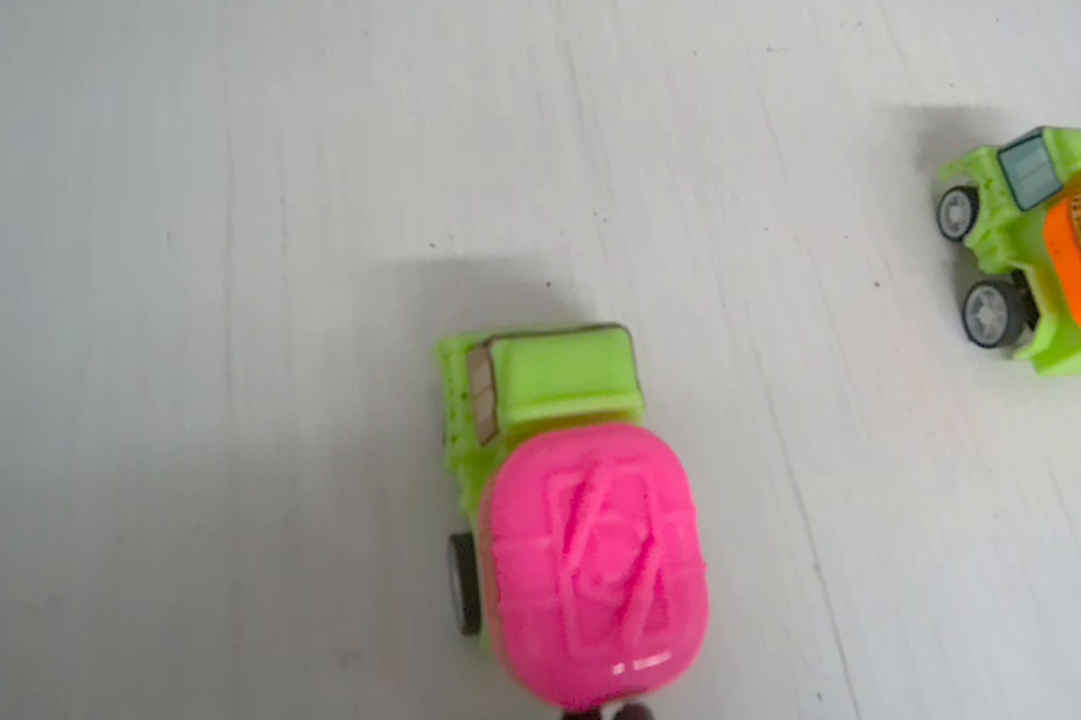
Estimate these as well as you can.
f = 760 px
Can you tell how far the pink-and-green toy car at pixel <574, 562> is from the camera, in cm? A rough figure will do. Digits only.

8

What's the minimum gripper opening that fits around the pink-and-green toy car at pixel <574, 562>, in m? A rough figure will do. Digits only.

0.03

